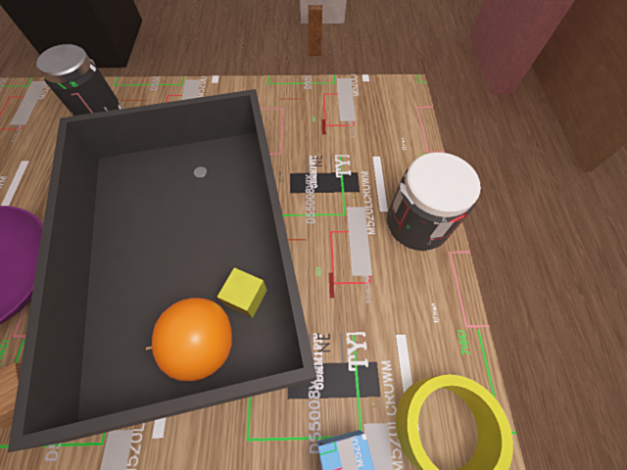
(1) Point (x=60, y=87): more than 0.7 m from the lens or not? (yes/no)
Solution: No
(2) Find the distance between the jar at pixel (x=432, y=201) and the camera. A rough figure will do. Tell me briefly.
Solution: 0.35 m from the camera.
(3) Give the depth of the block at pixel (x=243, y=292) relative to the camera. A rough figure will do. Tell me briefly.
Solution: The depth is 0.37 m.
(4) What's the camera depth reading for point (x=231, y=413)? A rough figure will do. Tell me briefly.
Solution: Maybe 0.35 m.
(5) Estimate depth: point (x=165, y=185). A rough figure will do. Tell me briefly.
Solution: About 0.47 m.
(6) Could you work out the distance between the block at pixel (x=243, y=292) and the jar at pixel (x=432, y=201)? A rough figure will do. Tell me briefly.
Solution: Somewhere around 0.23 m.
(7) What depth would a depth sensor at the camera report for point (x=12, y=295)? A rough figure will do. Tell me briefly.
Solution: About 0.40 m.
